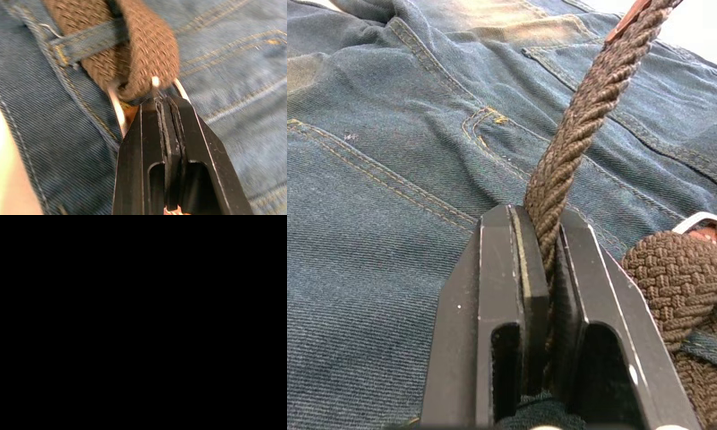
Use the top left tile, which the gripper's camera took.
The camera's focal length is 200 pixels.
What is the true 3D distance from the silver buckle @ (115, 101) to point (137, 72)?
=> ~2.1 centimetres
Which is farther away in this picture, the silver buckle @ (115, 101) or point (191, 212)?
=> the silver buckle @ (115, 101)
Identify whichever of point (238, 5) and point (21, 115) lies farther from the camera.
=> point (238, 5)
How far is point (137, 72) from me, looking through this camera?
=> ~9.4 centimetres
How far does point (161, 99) sit from point (191, 212)?
=> ~4.6 centimetres
Compare point (161, 99) with point (263, 198): which one is closer to the camera?
=> point (161, 99)
Distance from camera to point (257, 104): does it exceed 21 centimetres? Reply YES or NO.
=> NO
